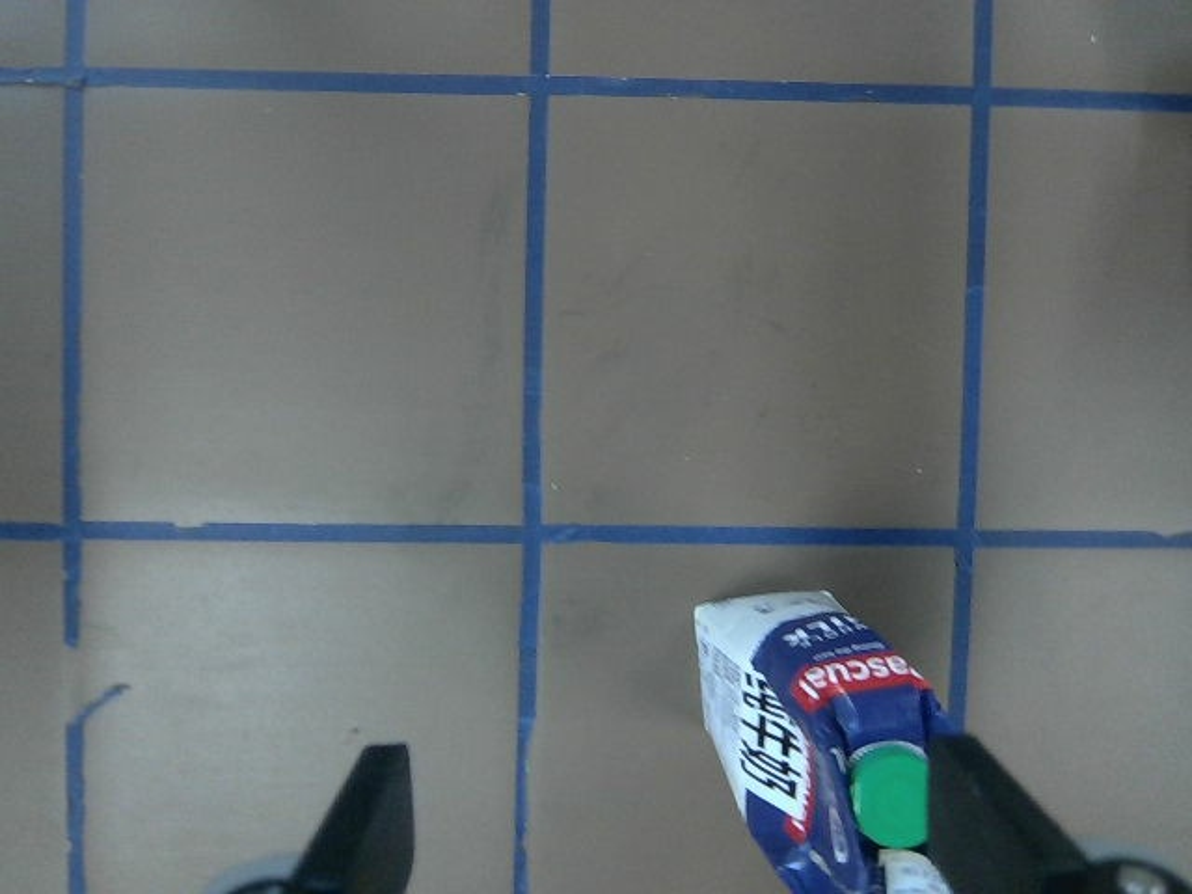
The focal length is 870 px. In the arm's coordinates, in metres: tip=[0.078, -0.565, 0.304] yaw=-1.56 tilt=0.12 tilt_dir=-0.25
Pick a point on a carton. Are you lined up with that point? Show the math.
Carton: at (820, 736)
Spot straight below the gripper: (608, 554)
Offset right in the image ~ 0.067 m
Offset up in the image ~ -0.043 m
Image right, in the arm's axes = (cos(yaw), sin(yaw)) = (cos(-1.56), sin(-1.56)) = (0.011, -1.000)
Image up, in the arm's axes = (-sin(yaw), cos(yaw)) = (1.000, 0.011)
Move = offset right * image right + offset up * image up = 0.067 * (0.011, -1.000) + (-0.043) * (1.000, 0.011) = (-0.042, -0.067) m
Goal = tip + move = (0.078, -0.565) + (-0.042, -0.067) = (0.036, -0.632) m
Length of the move = sqrt((-0.042)**2 + (-0.067)**2) = 0.079 m
Lined up (within 0.02 m)? 0.079 >= 0.02, so no
